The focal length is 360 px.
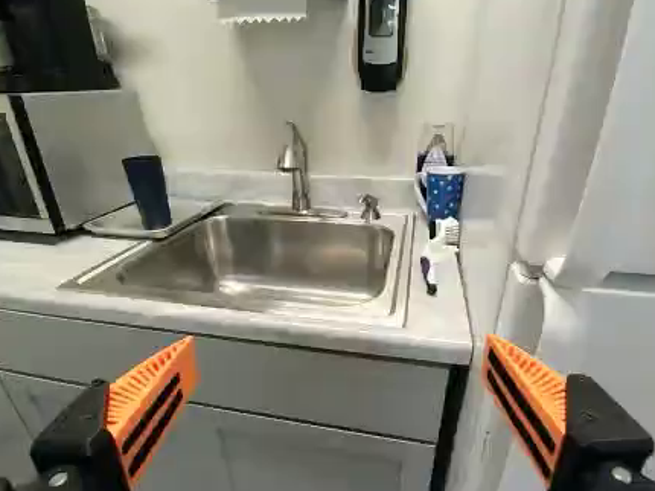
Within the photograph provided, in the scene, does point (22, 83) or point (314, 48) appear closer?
point (22, 83)

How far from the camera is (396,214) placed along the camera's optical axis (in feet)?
3.241

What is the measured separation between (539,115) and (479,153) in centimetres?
32.1

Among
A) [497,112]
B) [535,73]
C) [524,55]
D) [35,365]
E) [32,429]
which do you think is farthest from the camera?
[32,429]

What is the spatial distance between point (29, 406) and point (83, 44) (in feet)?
2.743

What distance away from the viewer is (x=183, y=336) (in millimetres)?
588

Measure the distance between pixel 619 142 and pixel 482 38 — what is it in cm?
59.7

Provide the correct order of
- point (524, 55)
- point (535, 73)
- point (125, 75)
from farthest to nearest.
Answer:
1. point (125, 75)
2. point (524, 55)
3. point (535, 73)

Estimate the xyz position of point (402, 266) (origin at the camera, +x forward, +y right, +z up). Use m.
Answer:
(0.701, 0.146, -0.042)

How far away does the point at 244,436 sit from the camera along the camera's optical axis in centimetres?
65.5

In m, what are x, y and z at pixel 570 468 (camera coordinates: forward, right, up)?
(0.108, 0.077, -0.071)

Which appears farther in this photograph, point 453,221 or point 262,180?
point 262,180

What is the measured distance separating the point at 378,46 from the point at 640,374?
2.545 ft

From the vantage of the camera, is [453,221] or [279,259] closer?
[453,221]

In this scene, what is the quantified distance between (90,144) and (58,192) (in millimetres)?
150

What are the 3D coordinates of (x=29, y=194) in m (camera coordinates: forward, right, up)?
(0.794, -0.641, 0.108)

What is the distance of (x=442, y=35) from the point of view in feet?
2.839

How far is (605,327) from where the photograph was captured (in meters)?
0.288

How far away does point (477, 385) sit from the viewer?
43.1 cm

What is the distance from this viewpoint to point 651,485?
9.7cm

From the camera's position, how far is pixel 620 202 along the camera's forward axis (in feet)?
0.751

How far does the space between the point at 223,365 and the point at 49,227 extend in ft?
1.799

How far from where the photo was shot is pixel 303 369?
555mm
